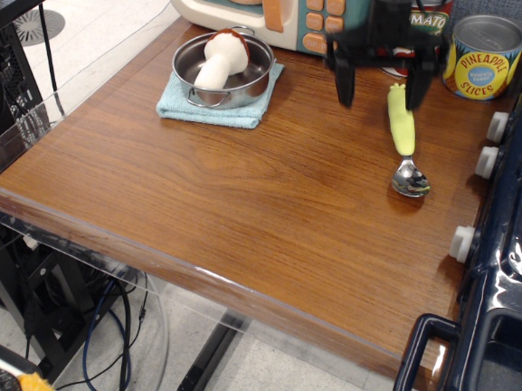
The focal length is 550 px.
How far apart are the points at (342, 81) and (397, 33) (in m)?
0.061
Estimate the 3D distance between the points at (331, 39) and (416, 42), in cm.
6.7
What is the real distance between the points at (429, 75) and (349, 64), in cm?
6.5
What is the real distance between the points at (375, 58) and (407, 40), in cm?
2.9
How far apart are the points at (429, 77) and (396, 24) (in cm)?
5.5
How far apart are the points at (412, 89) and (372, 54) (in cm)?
4.5
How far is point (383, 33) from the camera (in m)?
0.428
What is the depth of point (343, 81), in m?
0.461
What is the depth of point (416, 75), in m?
0.449
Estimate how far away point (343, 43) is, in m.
0.457
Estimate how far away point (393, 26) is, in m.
0.423
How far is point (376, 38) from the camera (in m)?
0.432
